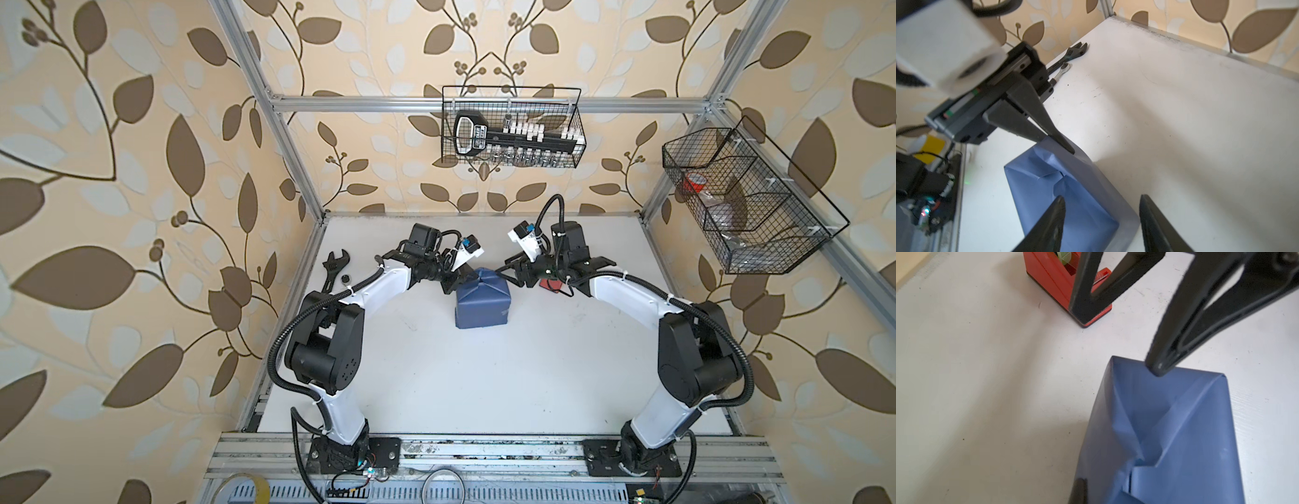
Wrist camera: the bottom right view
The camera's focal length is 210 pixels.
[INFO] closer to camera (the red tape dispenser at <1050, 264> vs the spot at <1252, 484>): the spot at <1252, 484>
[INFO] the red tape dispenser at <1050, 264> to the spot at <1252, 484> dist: 13.9 inches
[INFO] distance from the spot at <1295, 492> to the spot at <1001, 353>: 15.0 inches
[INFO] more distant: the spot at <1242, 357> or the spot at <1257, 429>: the spot at <1242, 357>
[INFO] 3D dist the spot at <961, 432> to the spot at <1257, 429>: 14.0 inches
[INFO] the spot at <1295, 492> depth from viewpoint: 9.6 inches
